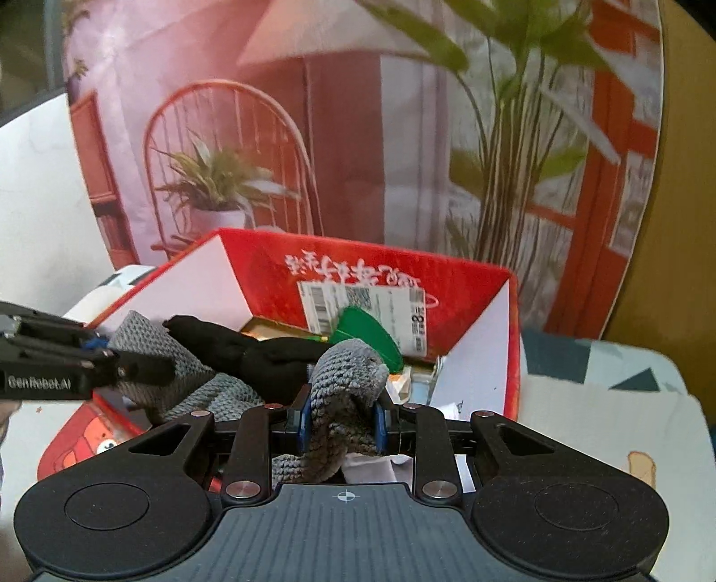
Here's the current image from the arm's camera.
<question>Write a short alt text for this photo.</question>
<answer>Robot grippers at an open box of assorted items</answer>
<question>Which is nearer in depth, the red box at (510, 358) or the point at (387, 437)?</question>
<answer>The point at (387, 437).</answer>
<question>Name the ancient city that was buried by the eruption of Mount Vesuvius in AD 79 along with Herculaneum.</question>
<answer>Pompeii</answer>
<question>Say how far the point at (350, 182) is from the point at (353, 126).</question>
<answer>9 centimeters.</answer>
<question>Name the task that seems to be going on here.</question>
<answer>Packing or unpacking a box</answer>
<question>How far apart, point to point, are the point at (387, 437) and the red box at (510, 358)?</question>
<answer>12 centimeters.</answer>
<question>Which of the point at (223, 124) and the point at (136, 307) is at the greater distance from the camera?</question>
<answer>The point at (223, 124).</answer>
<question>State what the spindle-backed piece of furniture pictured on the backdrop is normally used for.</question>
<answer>It is a chair, used for sitting on.</answer>
